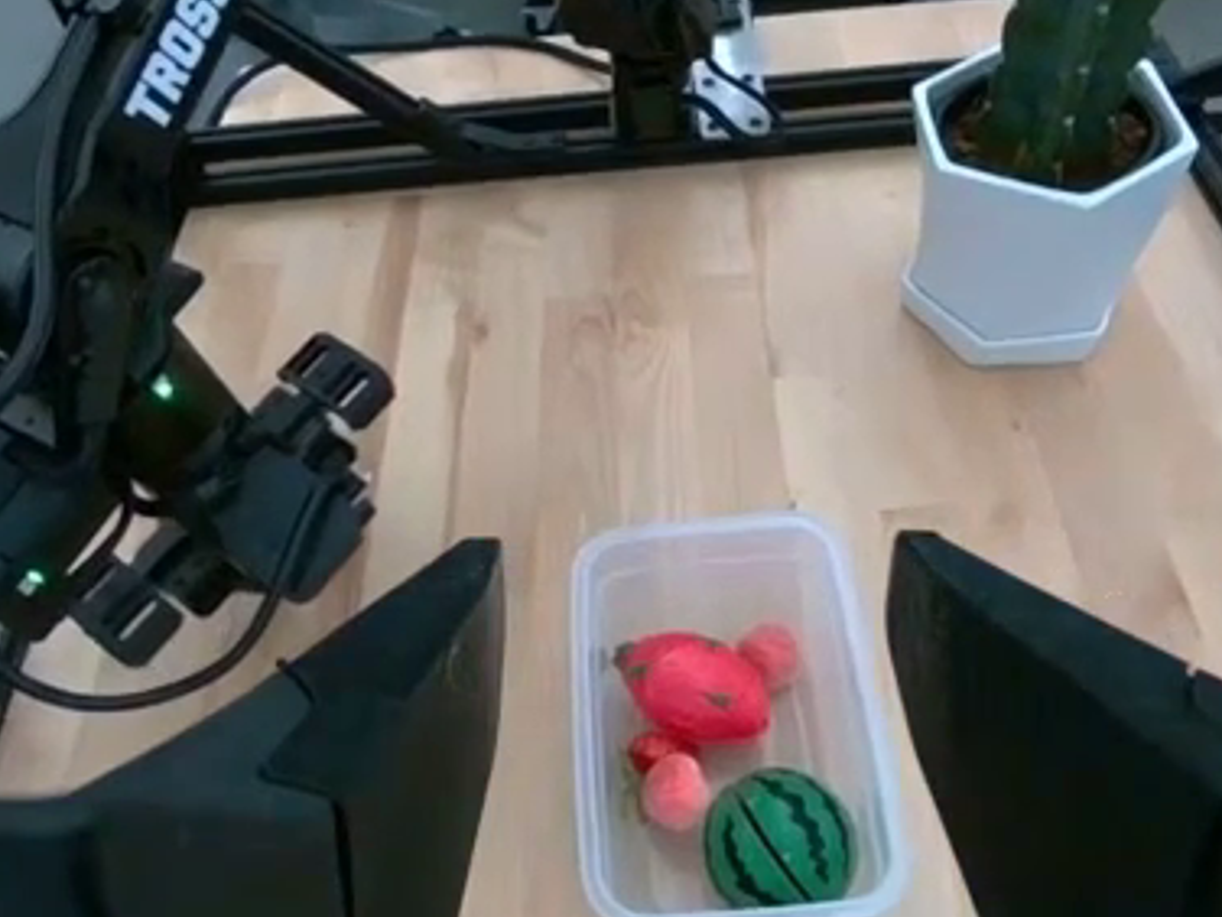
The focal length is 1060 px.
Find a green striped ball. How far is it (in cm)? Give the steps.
Position in the image: (778, 840)
Edge pixels: (703, 837), (853, 837)
Span in pixels = 853 - 703 = 150 px
Real span ≈ 5.9 cm
Depth = focal length · real span / span in pixels = 1060 · 5.9 / 150 = 41.7 cm
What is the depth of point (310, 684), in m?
0.072
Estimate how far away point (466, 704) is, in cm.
8.7
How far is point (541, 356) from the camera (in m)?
0.667
